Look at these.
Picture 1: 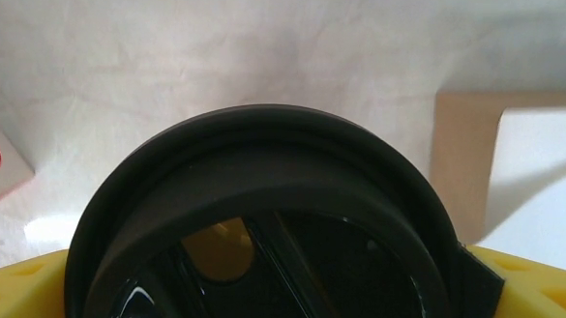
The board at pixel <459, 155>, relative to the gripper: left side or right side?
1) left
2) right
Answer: 2
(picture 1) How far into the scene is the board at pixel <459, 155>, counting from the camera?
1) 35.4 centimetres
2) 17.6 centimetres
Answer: 2
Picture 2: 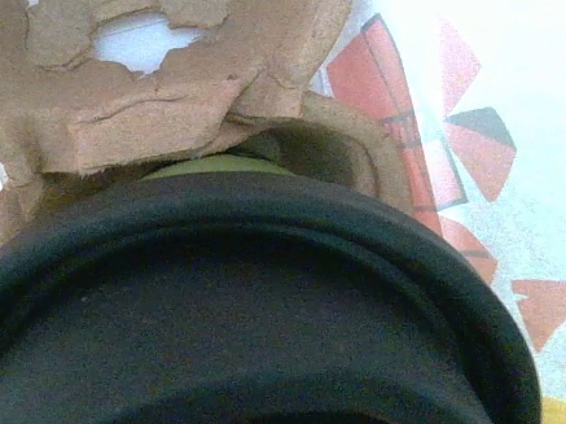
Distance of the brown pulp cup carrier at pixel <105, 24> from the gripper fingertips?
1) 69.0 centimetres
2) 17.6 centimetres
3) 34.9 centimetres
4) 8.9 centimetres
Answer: 4
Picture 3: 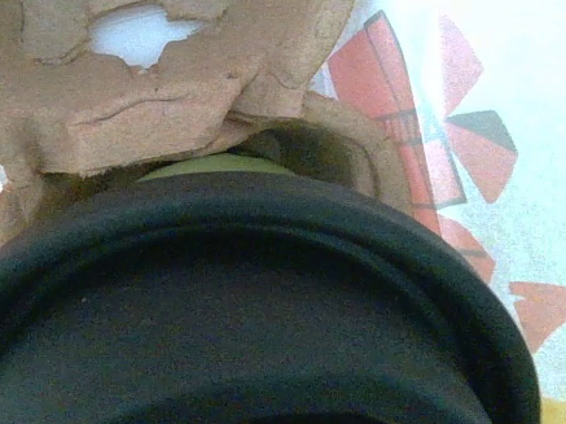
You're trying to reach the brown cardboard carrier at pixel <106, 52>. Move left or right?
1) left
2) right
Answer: 1
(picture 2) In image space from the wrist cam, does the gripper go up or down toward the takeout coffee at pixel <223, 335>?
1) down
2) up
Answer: 2
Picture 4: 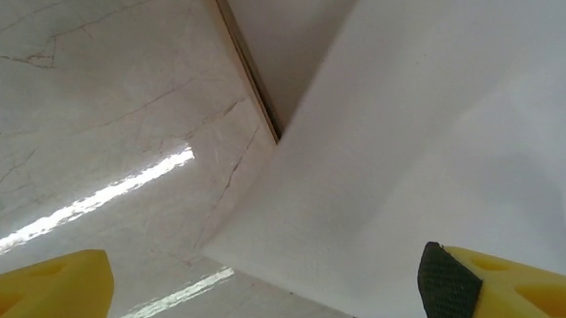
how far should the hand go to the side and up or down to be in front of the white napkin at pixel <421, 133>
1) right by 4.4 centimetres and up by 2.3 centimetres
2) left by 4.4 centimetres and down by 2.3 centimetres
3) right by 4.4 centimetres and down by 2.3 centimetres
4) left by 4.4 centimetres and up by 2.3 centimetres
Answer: 1
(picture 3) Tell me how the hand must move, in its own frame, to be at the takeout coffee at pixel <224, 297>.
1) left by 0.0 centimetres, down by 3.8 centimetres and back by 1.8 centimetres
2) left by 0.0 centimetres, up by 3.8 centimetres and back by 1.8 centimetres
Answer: 2
